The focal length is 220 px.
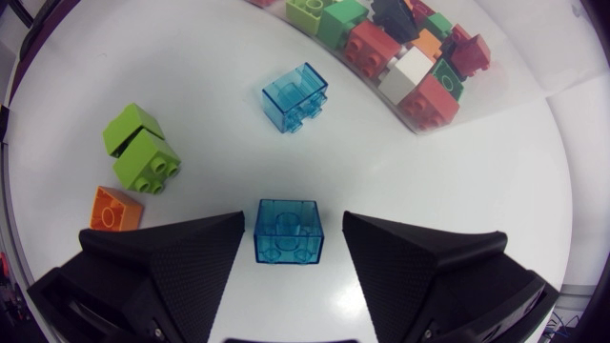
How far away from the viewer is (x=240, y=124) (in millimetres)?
136

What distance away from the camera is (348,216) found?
0.107 metres

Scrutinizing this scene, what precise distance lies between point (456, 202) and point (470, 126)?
3.00 inches

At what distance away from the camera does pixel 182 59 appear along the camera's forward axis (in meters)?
0.143

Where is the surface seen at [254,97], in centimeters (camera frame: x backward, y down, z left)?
(-14.0, -4.2, 2.9)

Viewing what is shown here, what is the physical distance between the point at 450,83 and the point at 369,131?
0.066 metres

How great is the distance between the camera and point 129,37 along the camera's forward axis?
0.147 meters

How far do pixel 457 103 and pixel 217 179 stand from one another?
14.7cm

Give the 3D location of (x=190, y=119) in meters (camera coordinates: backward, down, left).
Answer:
(-0.134, -0.028, 0.073)

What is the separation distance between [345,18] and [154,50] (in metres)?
0.160

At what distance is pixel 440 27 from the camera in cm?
6.6

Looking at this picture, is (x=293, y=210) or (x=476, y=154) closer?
(x=293, y=210)

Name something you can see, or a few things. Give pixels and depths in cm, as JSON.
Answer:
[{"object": "orange brick", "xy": [115, 210], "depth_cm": 10.0}, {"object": "translucent blue brick", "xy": [289, 228], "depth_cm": 10.2}, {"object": "smooth white table", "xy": [477, 190], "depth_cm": 14.0}]

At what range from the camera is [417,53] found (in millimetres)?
90

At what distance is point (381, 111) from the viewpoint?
14.6 cm

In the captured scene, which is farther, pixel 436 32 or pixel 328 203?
pixel 328 203

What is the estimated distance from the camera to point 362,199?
0.433 feet

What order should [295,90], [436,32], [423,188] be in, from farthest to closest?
[423,188] → [295,90] → [436,32]
